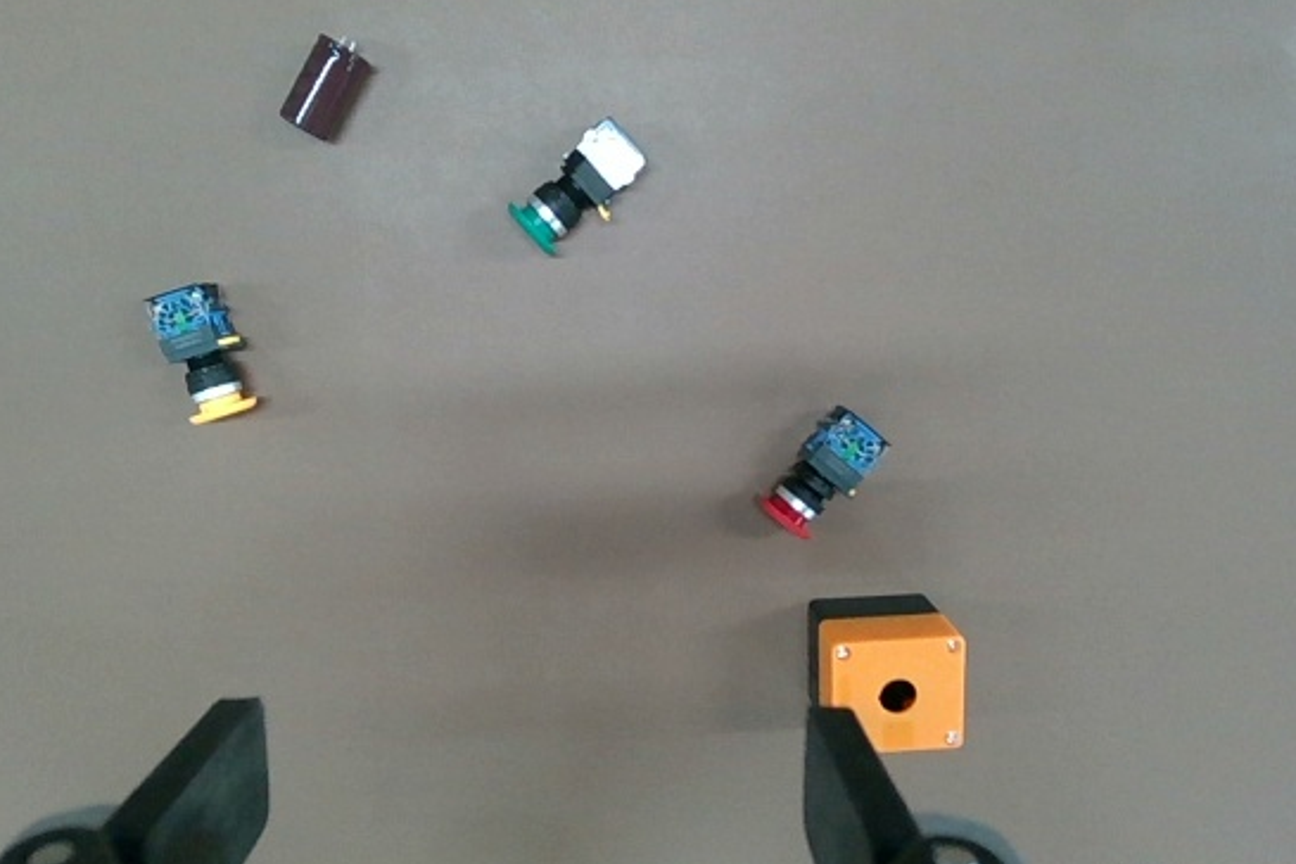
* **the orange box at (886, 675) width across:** 84 mm
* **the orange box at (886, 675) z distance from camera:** 527 mm
